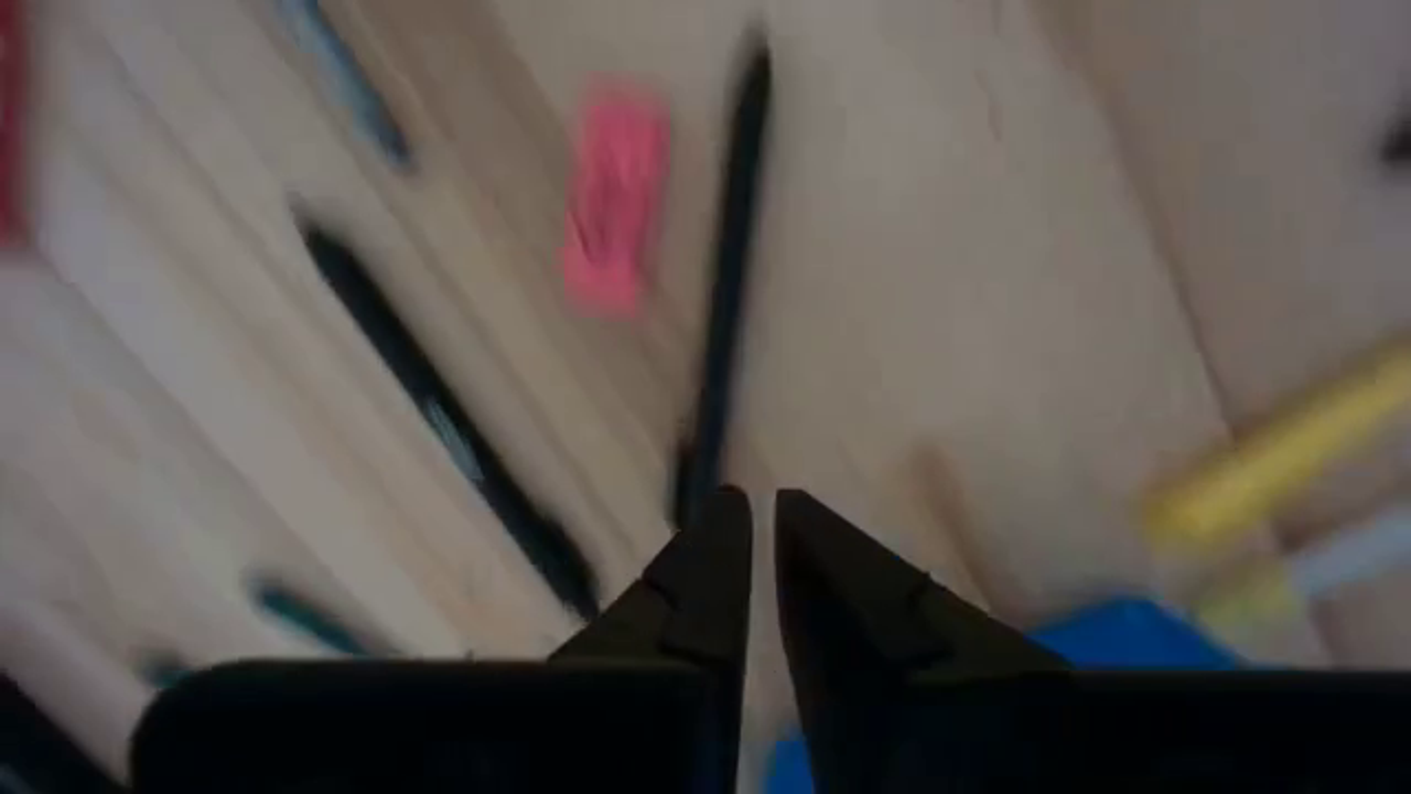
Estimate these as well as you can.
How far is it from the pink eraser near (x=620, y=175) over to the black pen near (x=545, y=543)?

About 0.107 metres apart.

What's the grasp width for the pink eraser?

0.021 metres wide.

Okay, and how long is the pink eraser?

Best guess, 0.055 metres.

